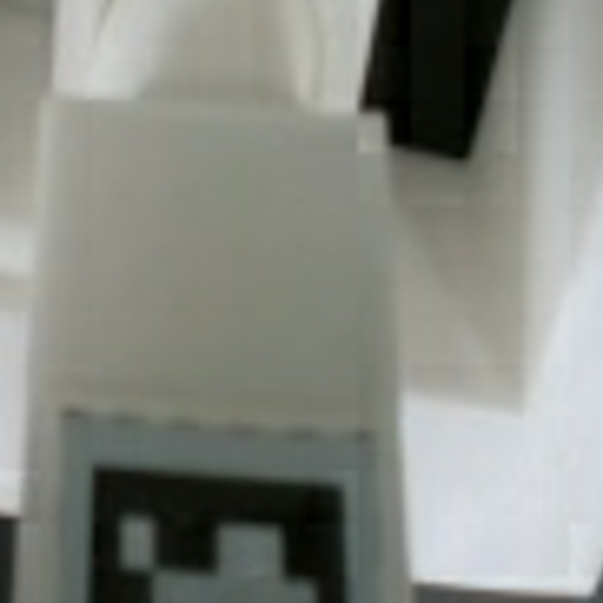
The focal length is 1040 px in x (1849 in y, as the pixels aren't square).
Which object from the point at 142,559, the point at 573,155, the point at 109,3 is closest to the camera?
the point at 142,559

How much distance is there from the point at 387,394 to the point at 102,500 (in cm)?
2.4

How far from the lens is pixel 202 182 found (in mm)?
91

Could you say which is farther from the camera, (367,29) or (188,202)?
(367,29)

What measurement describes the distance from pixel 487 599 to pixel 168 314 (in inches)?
4.85

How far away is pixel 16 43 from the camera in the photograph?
133mm

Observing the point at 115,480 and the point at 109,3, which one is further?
the point at 109,3

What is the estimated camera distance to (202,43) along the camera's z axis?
0.10 meters

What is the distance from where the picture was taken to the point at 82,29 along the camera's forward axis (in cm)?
11.0

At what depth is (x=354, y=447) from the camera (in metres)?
0.09

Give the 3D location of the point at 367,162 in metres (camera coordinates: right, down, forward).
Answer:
(0.006, -0.007, 0.094)

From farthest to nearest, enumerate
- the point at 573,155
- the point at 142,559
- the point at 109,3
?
the point at 573,155 > the point at 109,3 > the point at 142,559

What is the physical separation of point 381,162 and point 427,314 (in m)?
0.05

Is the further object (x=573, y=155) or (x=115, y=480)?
(x=573, y=155)

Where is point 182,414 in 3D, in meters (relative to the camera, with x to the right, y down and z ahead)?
(-0.010, 0.005, 0.084)

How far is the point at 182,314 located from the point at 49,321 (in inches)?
0.44

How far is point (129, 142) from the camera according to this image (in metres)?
0.09

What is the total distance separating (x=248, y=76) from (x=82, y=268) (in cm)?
2.4

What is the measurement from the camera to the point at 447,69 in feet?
0.50

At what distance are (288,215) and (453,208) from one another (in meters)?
0.07

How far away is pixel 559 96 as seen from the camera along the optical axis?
0.446 ft

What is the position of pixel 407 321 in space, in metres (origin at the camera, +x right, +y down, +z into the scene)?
(0.014, 0.002, 0.141)

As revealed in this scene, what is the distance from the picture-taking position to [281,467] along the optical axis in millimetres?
84
